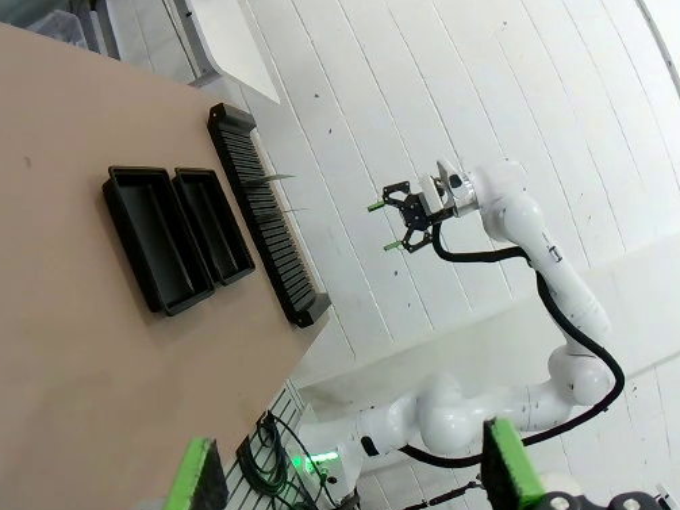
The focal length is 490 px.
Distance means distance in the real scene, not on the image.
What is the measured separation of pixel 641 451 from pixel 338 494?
191.8cm

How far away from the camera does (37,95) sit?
467 millimetres

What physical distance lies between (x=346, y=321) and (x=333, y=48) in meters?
1.27

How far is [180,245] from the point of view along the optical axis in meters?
0.66

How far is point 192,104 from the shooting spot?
90.2 centimetres

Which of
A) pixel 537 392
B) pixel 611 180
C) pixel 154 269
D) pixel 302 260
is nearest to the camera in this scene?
pixel 154 269

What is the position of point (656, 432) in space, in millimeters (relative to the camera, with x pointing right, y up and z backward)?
(1634, -899, -2034)

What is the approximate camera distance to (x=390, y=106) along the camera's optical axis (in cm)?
210.5

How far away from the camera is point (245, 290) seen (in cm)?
82.9

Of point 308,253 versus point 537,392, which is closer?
point 537,392

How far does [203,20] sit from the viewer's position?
1.19 meters

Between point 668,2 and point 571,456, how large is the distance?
2360mm

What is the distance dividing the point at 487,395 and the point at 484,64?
5.158ft

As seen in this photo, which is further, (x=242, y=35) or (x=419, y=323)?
(x=419, y=323)

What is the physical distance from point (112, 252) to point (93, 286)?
0.208ft

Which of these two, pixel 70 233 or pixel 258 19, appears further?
pixel 258 19

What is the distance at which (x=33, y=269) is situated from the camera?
0.39 metres

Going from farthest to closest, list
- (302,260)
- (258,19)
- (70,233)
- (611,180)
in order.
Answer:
(258,19)
(611,180)
(302,260)
(70,233)

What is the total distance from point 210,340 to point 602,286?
1895mm

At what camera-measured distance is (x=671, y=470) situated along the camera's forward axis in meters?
2.04

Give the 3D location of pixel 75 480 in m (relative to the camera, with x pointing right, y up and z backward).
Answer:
(-0.225, -0.184, -0.336)

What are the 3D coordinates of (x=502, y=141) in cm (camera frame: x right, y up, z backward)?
(71.1, 51.0, -204.4)

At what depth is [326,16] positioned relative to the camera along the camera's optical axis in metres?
2.10
